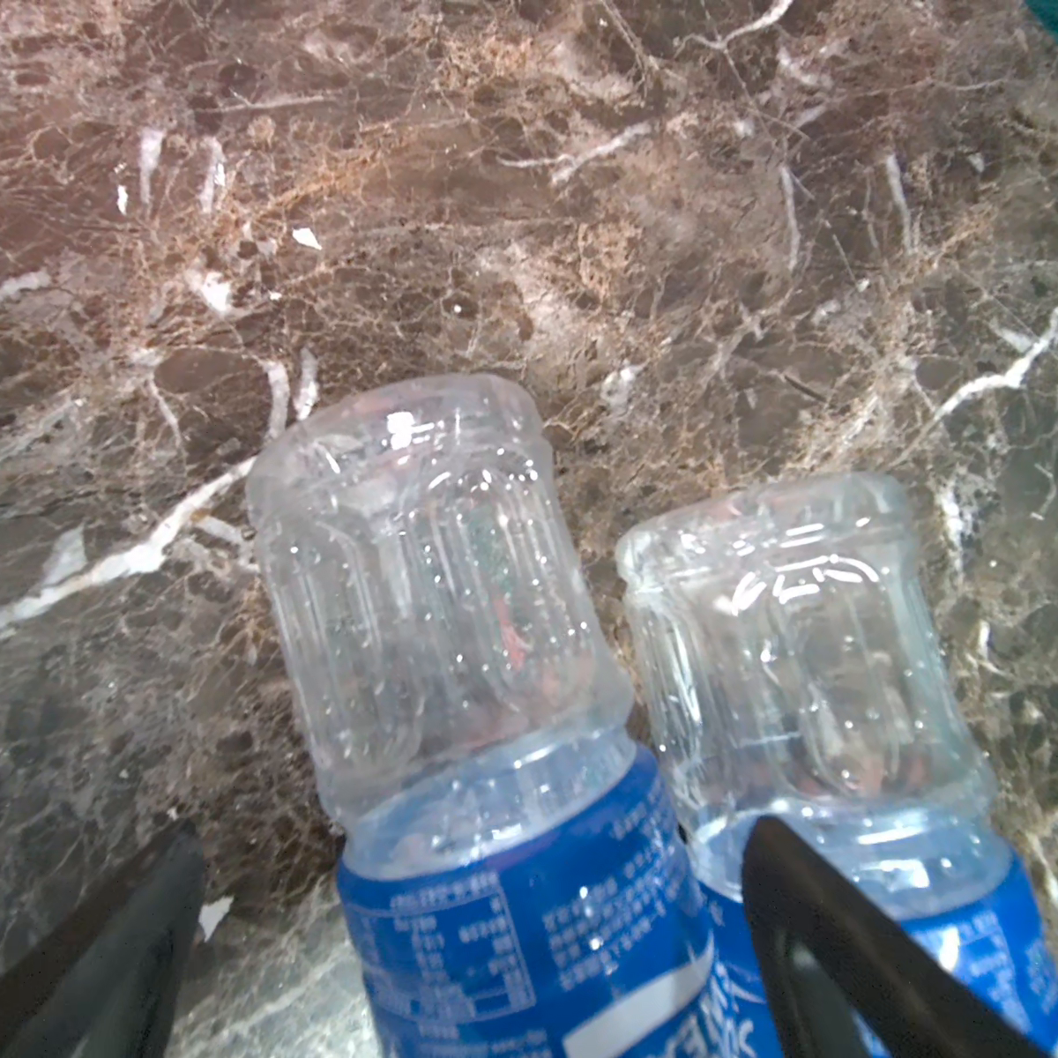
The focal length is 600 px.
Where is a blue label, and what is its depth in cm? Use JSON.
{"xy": [540, 953], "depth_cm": 8.6}
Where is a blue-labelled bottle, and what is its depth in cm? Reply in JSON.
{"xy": [805, 718], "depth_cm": 11.3}
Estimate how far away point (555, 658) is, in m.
0.10
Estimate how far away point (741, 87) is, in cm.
22.7
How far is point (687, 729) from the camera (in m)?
0.13
